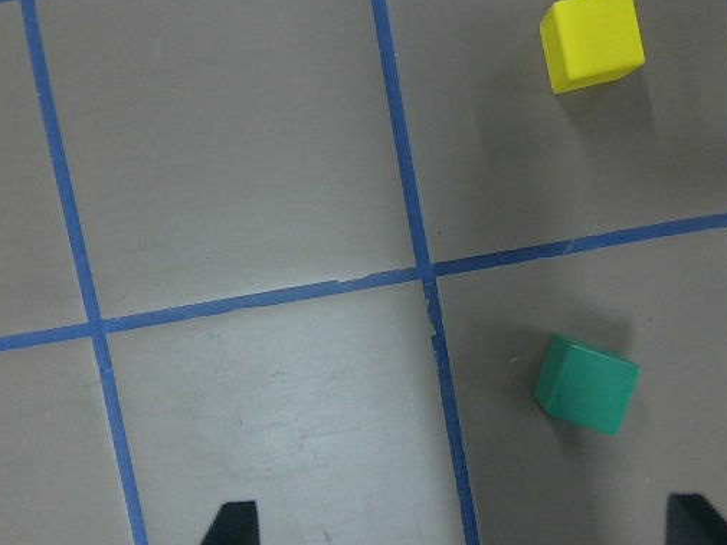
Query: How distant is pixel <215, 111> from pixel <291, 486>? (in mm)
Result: Estimated: 274 mm.
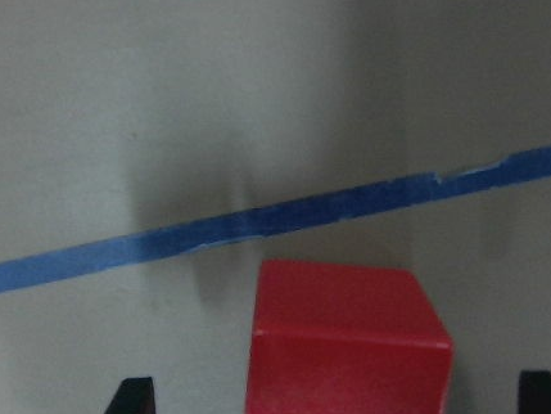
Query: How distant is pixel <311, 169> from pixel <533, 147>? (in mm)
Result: Estimated: 69 mm.
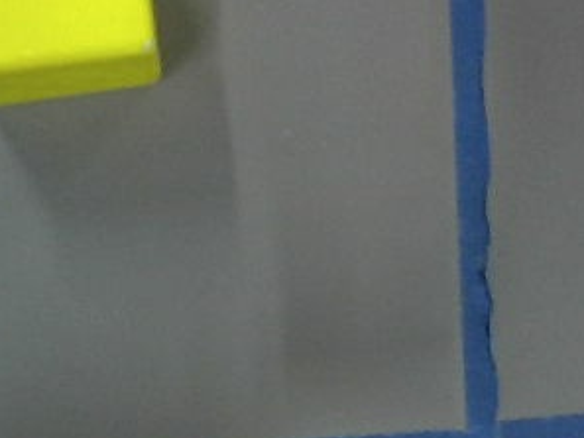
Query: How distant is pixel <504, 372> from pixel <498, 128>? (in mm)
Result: Estimated: 69 mm.
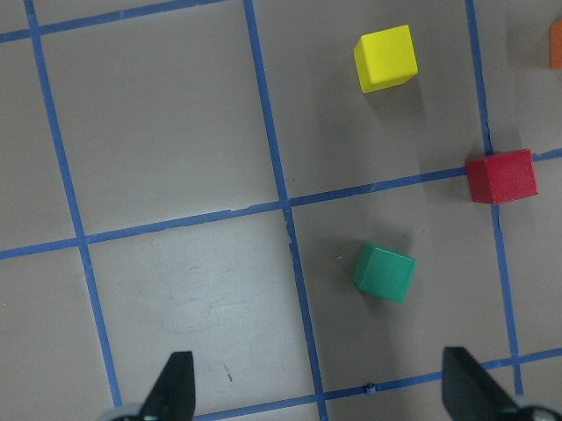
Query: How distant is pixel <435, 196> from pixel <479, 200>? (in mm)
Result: Estimated: 47 mm.
